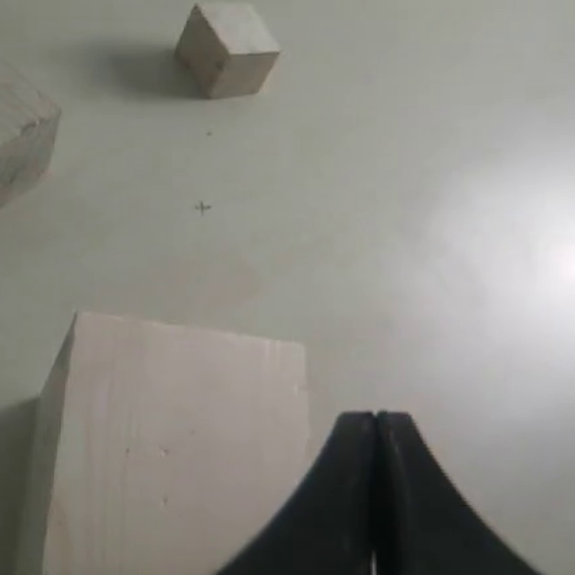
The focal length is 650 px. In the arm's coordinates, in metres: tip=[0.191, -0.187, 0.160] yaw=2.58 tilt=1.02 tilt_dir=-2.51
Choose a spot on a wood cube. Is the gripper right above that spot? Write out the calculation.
Wood cube: pixel (4, 119)
Going straight down, the gripper lands at: (202, 549)
Offset right in the image: about -0.092 m
Offset up in the image: about 0.159 m
Image right, in the arm's axes = (cos(yaw), sin(yaw)) = (cos(2.58), sin(2.58)) = (-0.846, 0.533)
Image up, in the arm's axes = (-sin(yaw), cos(yaw)) = (-0.533, -0.846)
Move = offset right * image right + offset up * image up = -0.092 * (-0.846, 0.533) + 0.159 * (-0.533, -0.846) = (-0.007, -0.184) m
Target = tip + move = (0.191, -0.187) + (-0.007, -0.184) = (0.184, -0.371) m
Length of the move = sqrt((-0.007)^2 + (-0.184)^2) = 0.184 m
Lined up (within 0.02 m)? 0.184 >= 0.02, so no
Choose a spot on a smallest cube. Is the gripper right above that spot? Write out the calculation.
Smallest cube: pixel (228, 46)
Going straight down, the gripper lands at: (202, 549)
Offset right in the image: about -0.007 m (measured in the arm's xy plane; from this camera angle, the point appears right of the landing spot)
Offset up in the image: about 0.274 m
Image right, in the arm's axes = (cos(yaw), sin(yaw)) = (cos(2.58), sin(2.58)) = (-0.846, 0.533)
Image up, in the arm's axes = (-sin(yaw), cos(yaw)) = (-0.533, -0.846)
Move = offset right * image right + offset up * image up = -0.007 * (-0.846, 0.533) + 0.274 * (-0.533, -0.846) = (-0.140, -0.236) m
Target = tip + move = (0.191, -0.187) + (-0.140, -0.236) = (0.051, -0.423) m
Length of the move = sqrt((-0.140)^2 + (-0.236)^2) = 0.274 m
Lined up (within 0.02 m)? 0.274 >= 0.02, so no
